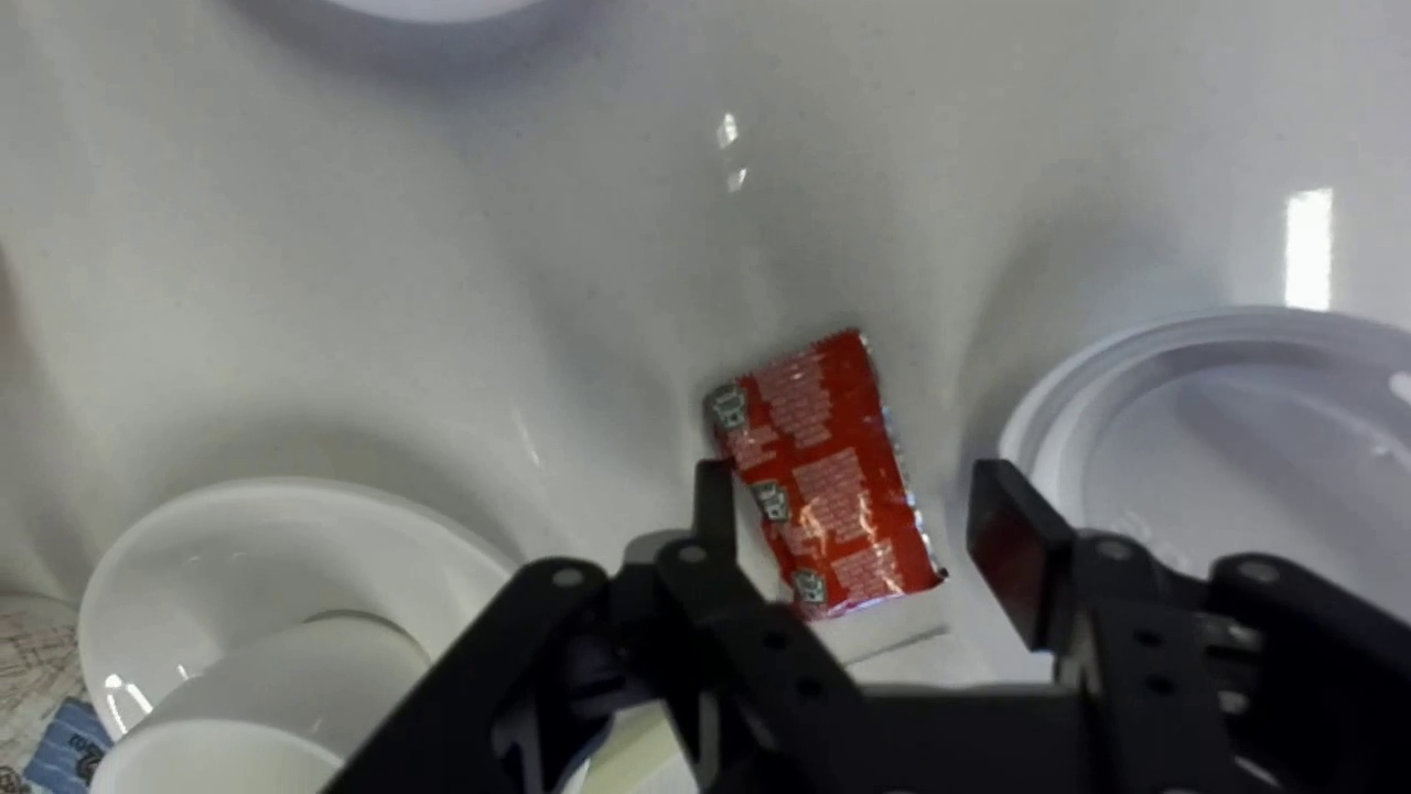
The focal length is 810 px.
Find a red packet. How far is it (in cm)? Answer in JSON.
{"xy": [832, 474], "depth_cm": 16.7}
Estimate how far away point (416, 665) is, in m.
0.188
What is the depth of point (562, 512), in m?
0.188
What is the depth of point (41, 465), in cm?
19.2
